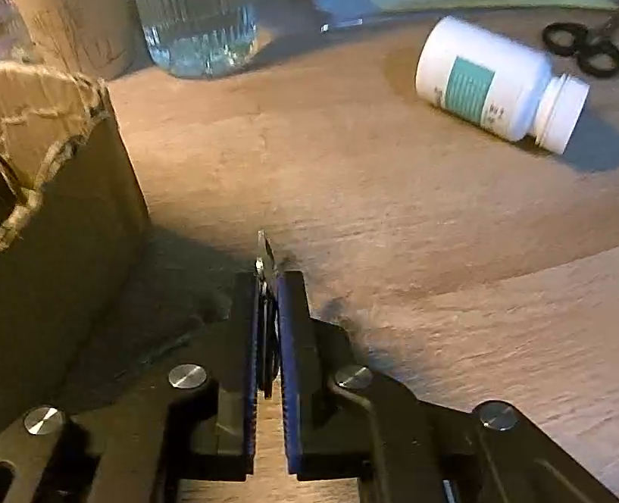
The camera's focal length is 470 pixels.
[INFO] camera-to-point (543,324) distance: 15.2 centimeters.
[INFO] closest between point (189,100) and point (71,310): Point (71,310).
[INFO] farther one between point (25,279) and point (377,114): Point (377,114).
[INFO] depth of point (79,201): 11.7 centimeters.
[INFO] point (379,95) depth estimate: 22.3 centimeters.
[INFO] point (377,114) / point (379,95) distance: 1.5 centimeters.
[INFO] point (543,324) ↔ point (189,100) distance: 19.3 centimeters.
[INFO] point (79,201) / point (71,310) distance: 3.7 centimeters.
